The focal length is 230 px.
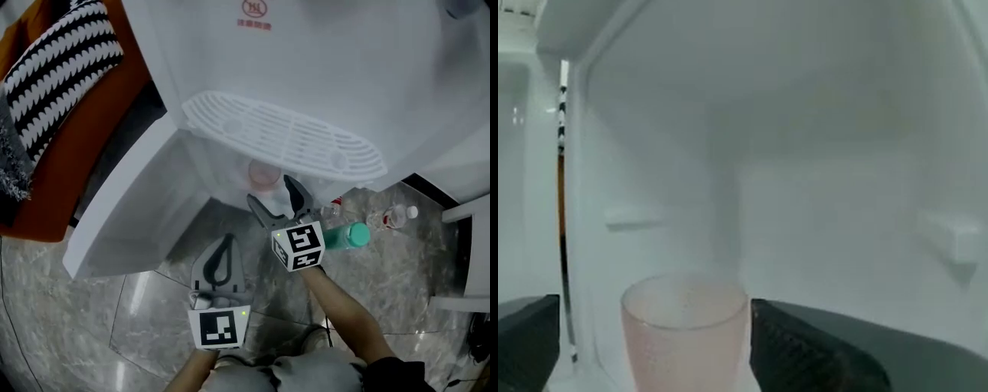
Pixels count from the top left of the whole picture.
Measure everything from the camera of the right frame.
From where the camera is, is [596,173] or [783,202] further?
[783,202]

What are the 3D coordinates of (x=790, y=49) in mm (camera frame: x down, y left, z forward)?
(-132, -51, 197)

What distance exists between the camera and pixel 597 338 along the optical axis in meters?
0.162

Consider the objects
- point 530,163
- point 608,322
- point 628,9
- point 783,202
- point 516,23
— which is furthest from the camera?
point 516,23

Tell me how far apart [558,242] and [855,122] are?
277mm

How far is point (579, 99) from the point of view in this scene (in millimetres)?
154

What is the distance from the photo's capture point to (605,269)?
17.2cm

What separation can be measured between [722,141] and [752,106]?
0.174ft

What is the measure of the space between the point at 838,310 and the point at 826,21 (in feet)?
0.804

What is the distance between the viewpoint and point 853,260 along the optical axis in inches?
8.09

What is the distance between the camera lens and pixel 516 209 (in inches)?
5.28

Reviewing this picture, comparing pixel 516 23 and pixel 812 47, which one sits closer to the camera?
pixel 812 47

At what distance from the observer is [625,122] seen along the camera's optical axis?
18.8cm

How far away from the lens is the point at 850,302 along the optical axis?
0.680 feet

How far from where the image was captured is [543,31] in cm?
11.7

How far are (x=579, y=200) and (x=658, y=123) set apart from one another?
0.379 feet

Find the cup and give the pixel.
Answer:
(685, 355)

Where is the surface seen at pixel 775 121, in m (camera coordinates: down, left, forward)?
(-0.076, -0.035, 0.236)
